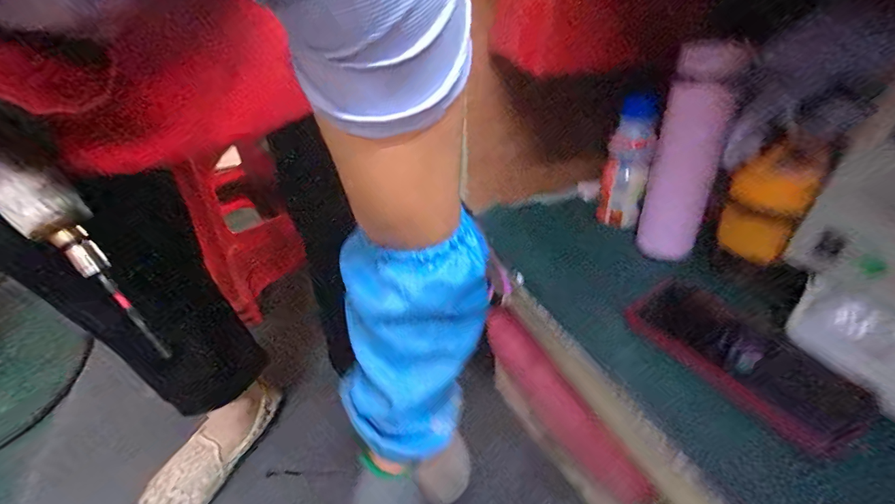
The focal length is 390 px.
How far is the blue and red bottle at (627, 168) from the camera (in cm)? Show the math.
Opposite edges: (645, 92), (611, 227)
True span ≈ 18.3 cm
Apparent span = sqrt((645 - 611)^2 + (227 - 92)^2) = 139 px
Distance = focal length * true span / apparent span = 390 * 18.3 / 139 = 51.3 cm
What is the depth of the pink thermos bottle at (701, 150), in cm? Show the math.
Opposite edges: (721, 39), (653, 258)
True span ≈ 25.5 cm
Apparent span = sqrt((721 - 653)^2 + (258 - 39)^2) = 229 px
Distance = focal length * true span / apparent span = 390 * 25.5 / 229 = 43.4 cm
